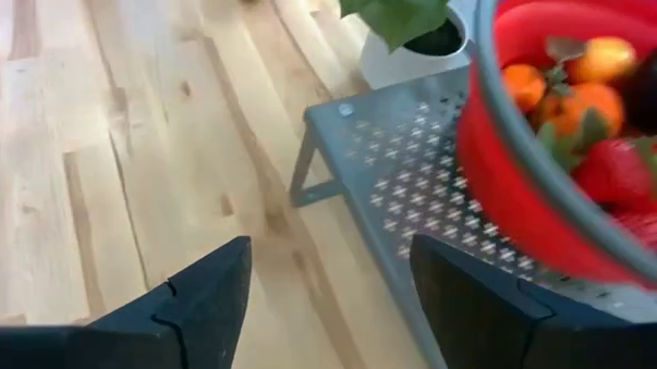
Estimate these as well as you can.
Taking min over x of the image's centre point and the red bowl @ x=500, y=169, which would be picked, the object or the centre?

the centre

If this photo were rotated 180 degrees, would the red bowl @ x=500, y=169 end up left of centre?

yes

